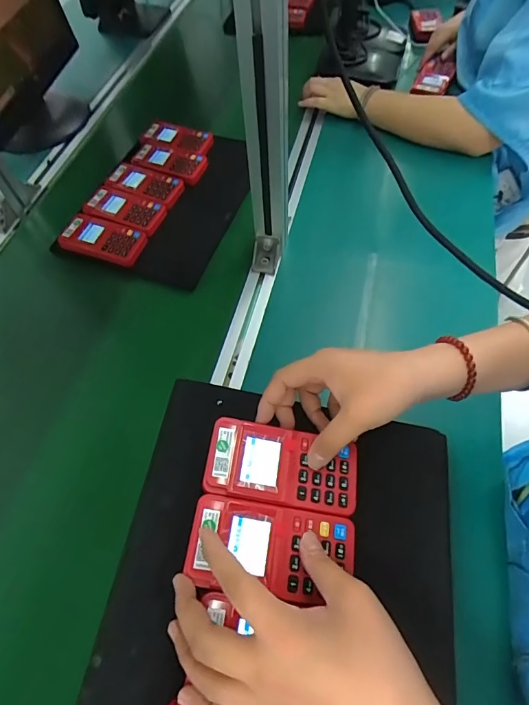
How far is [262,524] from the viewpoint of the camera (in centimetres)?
30.1

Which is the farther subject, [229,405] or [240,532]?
[229,405]

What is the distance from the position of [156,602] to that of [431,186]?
79.6 cm

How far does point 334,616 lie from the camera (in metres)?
0.228

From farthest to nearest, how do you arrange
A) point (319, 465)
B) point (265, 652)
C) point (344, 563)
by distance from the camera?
1. point (319, 465)
2. point (344, 563)
3. point (265, 652)

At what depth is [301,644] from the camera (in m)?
0.216

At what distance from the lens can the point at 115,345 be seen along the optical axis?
0.829m

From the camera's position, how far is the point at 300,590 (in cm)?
28.3

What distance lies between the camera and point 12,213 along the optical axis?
2.108ft

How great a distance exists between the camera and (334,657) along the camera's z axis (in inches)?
8.33

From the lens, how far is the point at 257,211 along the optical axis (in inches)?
21.43

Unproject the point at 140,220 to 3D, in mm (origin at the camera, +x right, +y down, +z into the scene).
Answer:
(-192, -205, 619)

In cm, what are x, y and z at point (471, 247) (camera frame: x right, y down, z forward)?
(44.6, -22.7, 86.2)

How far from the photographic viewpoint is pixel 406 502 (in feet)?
1.174

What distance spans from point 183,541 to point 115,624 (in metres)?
0.067

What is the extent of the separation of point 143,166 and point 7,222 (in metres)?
0.236

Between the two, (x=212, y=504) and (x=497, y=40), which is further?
(x=497, y=40)

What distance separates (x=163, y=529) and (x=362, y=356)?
205 mm

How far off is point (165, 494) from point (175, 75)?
1.100 m

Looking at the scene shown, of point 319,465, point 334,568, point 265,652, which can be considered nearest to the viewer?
point 265,652

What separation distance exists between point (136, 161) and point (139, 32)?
668mm

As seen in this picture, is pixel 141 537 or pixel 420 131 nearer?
pixel 141 537

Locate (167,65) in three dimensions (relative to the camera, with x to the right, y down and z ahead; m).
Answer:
(-0.241, -0.717, 1.000)
